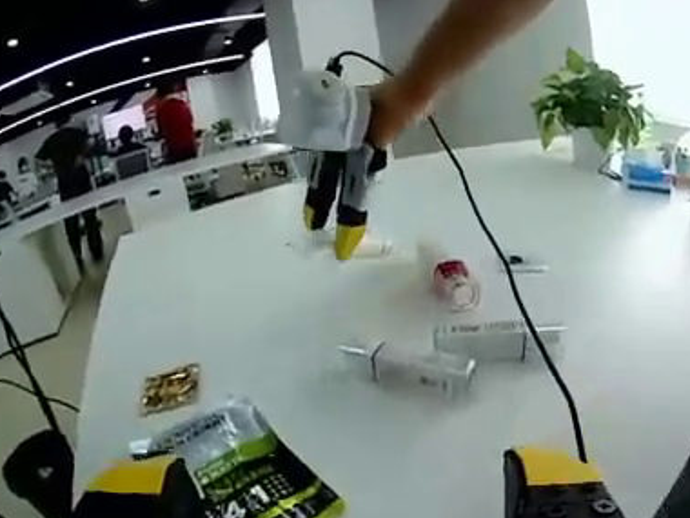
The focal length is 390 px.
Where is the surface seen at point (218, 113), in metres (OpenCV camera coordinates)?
(-1.955, -2.294, 5.486)

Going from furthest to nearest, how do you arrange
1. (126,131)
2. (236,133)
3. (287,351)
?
(236,133) > (126,131) > (287,351)

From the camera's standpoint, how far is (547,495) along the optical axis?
7.1 centimetres

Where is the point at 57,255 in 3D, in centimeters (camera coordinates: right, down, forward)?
(-226.2, -6.8, 240.6)

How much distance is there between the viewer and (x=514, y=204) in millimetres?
717

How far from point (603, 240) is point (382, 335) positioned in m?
0.411

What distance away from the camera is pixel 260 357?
37.1 centimetres

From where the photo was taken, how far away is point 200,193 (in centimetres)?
353.8

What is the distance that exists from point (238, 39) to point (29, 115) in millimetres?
3601

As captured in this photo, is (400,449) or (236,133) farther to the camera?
(236,133)

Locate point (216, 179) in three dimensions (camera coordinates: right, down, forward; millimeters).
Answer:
(-1293, -822, 3697)

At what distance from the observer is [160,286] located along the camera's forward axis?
588 millimetres

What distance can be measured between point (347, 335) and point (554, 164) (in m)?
1.038

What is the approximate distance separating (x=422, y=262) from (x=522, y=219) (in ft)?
0.841

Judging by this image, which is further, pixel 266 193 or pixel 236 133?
pixel 236 133

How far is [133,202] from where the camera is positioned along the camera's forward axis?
203.1 centimetres

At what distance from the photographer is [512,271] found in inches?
18.13

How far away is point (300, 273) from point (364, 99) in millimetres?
286

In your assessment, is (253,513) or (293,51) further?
(293,51)

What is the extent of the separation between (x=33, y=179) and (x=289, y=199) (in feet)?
16.392

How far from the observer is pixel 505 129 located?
2716 mm

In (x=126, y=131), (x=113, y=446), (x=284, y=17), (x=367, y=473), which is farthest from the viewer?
(x=126, y=131)

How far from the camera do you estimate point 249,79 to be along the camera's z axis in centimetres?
562.0
